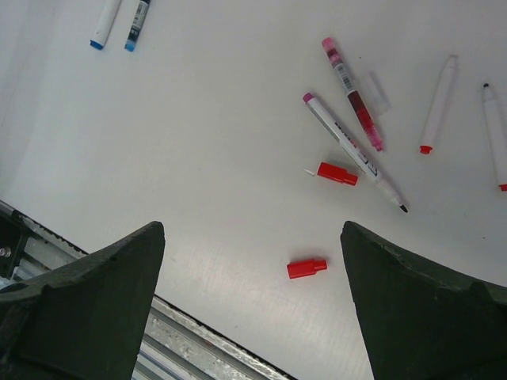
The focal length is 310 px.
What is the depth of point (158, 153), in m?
0.341
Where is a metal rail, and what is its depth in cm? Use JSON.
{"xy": [190, 348], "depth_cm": 31.0}
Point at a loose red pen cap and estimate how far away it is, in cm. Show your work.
Pixel: (306, 268)
Opposite edges: (287, 271), (327, 263)
Size in the image = √((327 - 287)² + (271 - 263)²) = 41 px
Real size ≈ 3.5 cm
Depth = focal length × real size / size in the image = 310 × 3.5 / 41 = 26.5 cm
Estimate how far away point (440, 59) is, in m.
0.257
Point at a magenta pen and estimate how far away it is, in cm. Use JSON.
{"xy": [352, 93], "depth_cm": 27.1}
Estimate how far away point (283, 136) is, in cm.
29.6
